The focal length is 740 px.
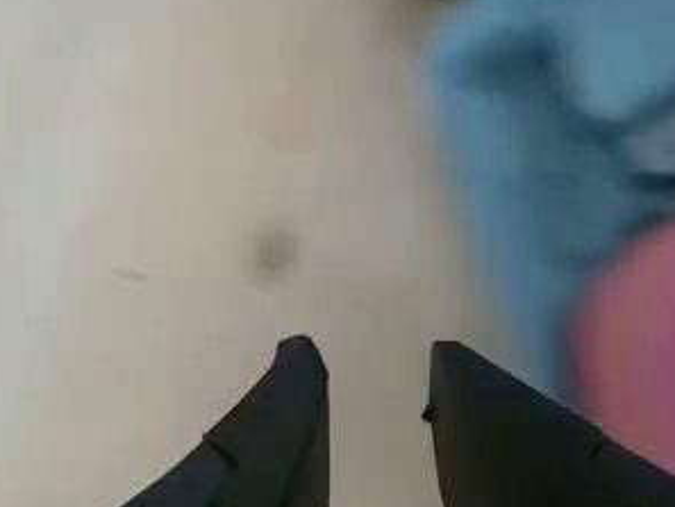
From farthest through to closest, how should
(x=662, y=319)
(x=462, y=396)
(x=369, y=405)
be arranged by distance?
(x=369, y=405)
(x=662, y=319)
(x=462, y=396)

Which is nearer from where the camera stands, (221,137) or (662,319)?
(662,319)

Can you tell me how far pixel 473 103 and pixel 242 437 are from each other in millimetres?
99

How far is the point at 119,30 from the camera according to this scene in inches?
6.72

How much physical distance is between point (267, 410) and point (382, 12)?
0.364ft

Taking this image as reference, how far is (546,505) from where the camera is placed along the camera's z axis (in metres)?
0.067

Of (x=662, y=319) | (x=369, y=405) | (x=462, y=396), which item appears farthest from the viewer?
(x=369, y=405)

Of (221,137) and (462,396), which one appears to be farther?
(221,137)

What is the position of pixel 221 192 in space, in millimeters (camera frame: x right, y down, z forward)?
(-26, -14, 164)

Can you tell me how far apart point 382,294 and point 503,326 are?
2.6cm

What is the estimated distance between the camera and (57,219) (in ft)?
0.548

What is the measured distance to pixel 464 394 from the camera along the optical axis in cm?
8.9

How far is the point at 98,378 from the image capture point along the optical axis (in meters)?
0.162

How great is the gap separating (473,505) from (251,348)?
0.082 metres

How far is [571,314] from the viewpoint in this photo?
0.140 metres

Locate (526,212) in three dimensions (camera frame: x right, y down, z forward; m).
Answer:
(0.037, -0.008, 0.147)

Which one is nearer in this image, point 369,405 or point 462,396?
point 462,396

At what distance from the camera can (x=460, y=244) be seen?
0.158m

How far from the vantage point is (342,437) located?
0.511 feet

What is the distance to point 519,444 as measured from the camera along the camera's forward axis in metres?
0.075

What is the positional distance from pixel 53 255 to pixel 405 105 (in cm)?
8.6

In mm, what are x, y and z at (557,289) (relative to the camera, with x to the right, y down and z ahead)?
(42, 7, 142)

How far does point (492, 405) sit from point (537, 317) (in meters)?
0.061
